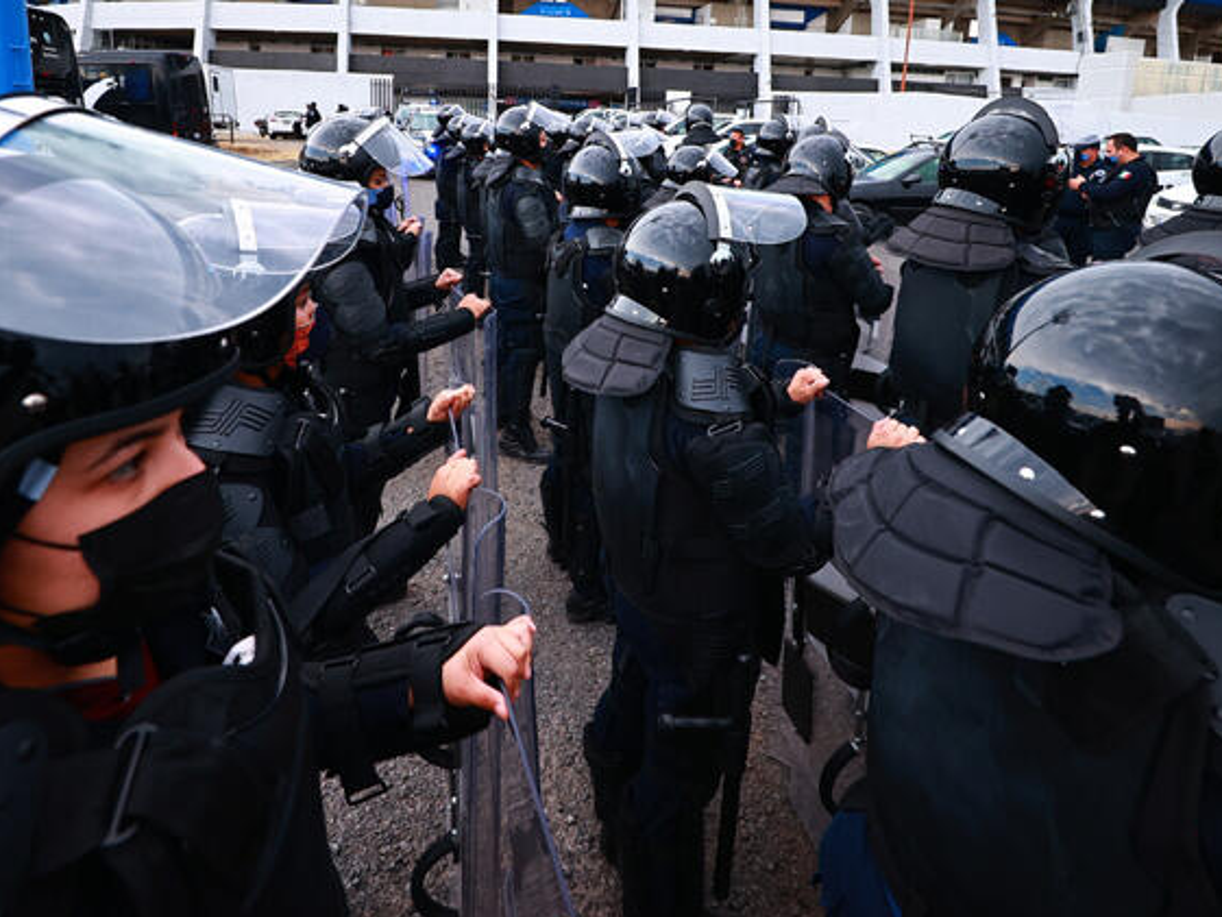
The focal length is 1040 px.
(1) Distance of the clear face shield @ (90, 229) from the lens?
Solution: 53.5 cm
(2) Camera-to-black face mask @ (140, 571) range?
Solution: 55.1 cm
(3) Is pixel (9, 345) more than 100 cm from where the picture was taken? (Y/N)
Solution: N
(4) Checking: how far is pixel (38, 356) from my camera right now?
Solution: 50.1 cm
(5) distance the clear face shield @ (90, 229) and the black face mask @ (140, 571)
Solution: 17.8 cm
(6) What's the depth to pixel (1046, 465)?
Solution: 62.5 cm
